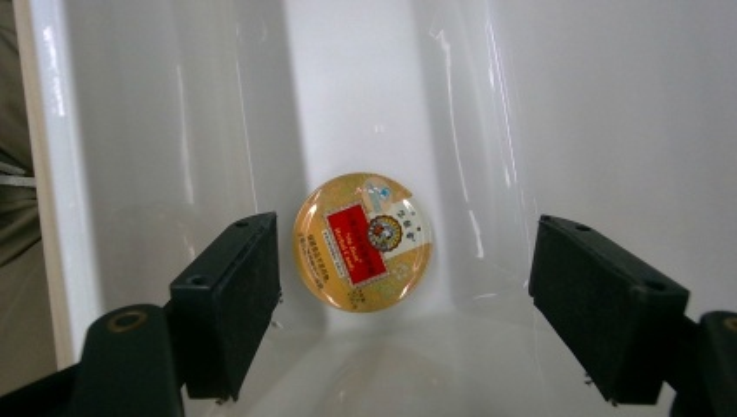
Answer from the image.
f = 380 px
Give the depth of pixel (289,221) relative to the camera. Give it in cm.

Roughly 21.8 cm

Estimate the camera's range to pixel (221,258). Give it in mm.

Roughly 76 mm

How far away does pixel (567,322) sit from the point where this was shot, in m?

Roughly 0.086 m

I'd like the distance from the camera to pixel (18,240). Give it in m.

Roughly 0.303 m

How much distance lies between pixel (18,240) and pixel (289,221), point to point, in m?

Roughly 0.252 m

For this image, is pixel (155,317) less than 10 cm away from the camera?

Yes

